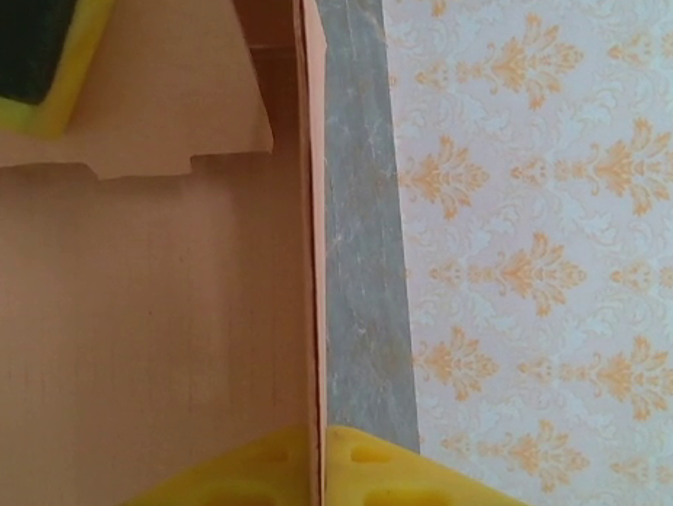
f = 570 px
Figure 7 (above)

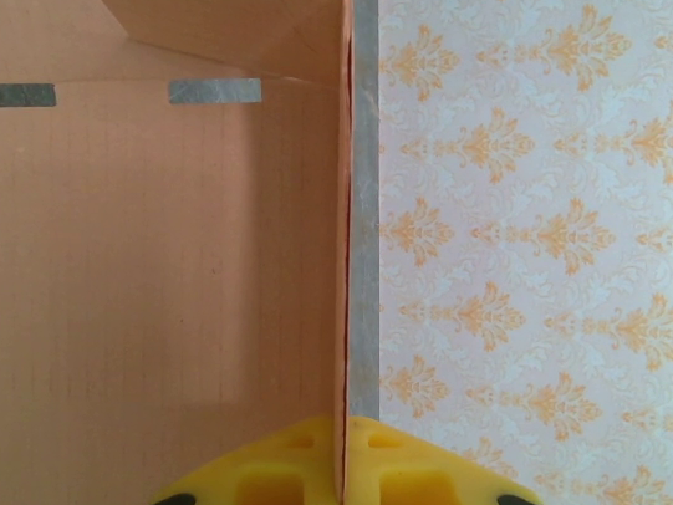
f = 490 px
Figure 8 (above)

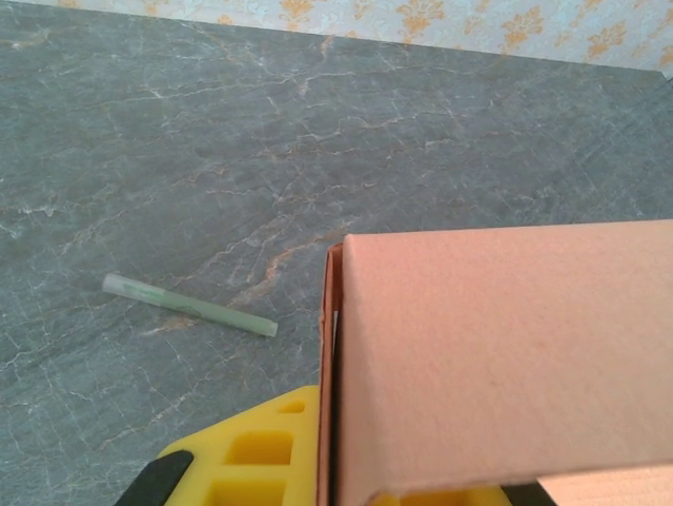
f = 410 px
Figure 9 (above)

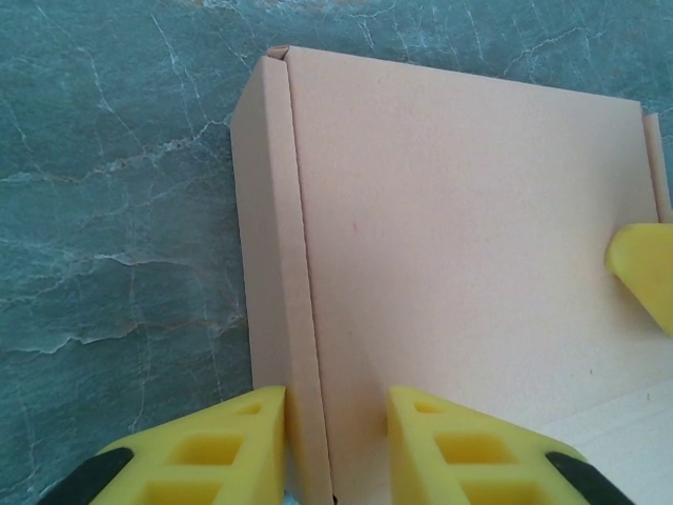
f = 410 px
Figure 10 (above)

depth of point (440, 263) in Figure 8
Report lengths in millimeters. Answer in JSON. {"estimate_mm": 425}
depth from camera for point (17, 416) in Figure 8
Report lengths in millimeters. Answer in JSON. {"estimate_mm": 107}
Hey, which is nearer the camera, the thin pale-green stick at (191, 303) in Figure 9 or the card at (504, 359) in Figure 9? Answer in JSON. {"estimate": "card"}
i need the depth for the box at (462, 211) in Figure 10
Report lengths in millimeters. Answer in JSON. {"estimate_mm": 113}
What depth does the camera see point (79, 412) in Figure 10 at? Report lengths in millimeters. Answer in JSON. {"estimate_mm": 104}
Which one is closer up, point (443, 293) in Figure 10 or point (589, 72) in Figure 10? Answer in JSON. {"estimate": "point (443, 293) in Figure 10"}
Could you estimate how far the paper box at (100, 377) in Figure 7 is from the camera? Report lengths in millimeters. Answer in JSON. {"estimate_mm": 128}
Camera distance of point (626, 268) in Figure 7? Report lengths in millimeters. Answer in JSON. {"estimate_mm": 378}
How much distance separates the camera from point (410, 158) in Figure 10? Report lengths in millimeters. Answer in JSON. {"estimate_mm": 107}
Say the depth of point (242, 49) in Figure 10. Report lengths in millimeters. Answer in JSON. {"estimate_mm": 133}
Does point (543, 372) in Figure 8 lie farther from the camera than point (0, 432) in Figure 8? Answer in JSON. {"estimate": true}
